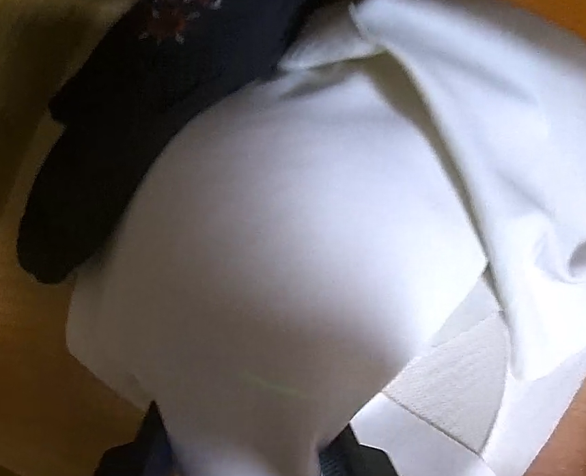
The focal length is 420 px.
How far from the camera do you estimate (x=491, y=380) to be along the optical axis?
136mm

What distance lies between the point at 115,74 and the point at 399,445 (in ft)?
0.55

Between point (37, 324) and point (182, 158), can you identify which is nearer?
point (182, 158)

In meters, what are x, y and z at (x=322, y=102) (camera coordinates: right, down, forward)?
(0.009, -0.037, 0.109)

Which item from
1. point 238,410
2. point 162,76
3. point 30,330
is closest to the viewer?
point 238,410

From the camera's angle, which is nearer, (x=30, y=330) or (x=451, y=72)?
(x=451, y=72)

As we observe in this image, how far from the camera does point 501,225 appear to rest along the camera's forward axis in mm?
113

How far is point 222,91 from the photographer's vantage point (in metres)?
0.12

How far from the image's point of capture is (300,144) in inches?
4.00

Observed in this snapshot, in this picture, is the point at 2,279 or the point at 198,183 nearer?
the point at 198,183

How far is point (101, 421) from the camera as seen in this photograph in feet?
0.44

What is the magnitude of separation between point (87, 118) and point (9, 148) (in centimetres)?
5.3

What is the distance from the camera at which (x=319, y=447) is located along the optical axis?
89 millimetres

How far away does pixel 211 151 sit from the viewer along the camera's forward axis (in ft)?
0.34

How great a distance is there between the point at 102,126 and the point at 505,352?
6.27 inches

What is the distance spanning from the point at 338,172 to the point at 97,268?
79 mm

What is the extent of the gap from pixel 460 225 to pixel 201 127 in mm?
75

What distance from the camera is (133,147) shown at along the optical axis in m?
0.11

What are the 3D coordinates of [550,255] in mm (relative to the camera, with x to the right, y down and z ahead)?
(87, 3, 123)

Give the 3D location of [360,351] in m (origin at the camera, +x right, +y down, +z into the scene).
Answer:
(0.015, 0.025, 0.090)

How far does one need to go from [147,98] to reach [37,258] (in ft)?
0.22

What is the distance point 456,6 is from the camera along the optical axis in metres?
0.10

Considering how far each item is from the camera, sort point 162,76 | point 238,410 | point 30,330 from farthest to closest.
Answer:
point 30,330 > point 162,76 > point 238,410
